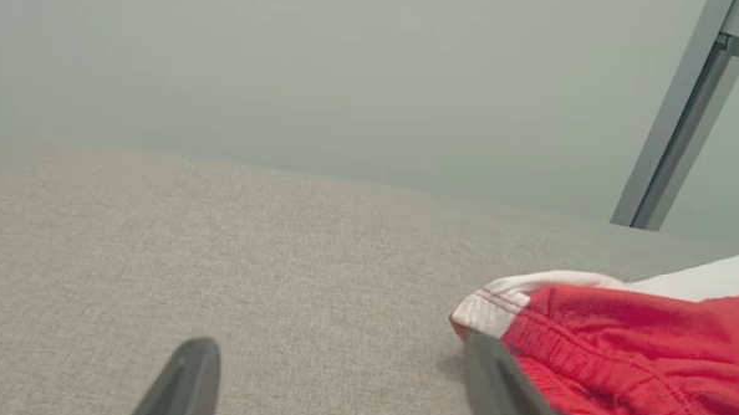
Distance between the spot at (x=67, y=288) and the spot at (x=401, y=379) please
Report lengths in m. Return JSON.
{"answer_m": 0.160}
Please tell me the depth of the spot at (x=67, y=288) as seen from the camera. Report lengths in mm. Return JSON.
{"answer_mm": 278}
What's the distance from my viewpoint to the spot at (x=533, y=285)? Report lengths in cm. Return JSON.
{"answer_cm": 24.6}
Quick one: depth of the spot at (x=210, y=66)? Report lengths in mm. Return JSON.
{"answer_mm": 671}
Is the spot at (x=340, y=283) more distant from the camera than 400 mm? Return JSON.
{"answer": false}
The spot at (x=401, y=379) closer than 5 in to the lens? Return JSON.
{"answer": false}
